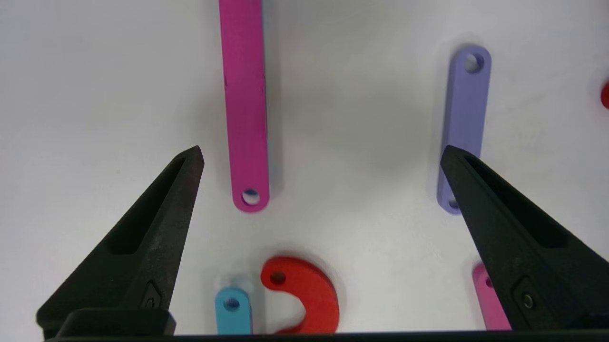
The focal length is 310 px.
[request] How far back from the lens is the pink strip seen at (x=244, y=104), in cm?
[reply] 15.3
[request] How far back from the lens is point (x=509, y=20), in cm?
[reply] 15.5
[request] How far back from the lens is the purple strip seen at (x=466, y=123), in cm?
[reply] 15.9
